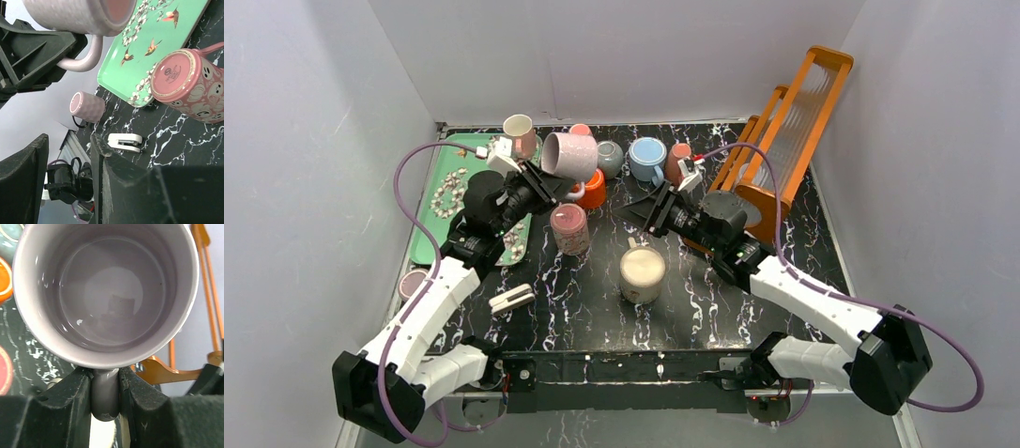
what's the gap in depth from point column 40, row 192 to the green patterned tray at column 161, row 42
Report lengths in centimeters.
Roughly 42.4 cm.
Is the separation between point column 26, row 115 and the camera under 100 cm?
Yes
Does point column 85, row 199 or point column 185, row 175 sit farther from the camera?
Point column 85, row 199 is deeper.
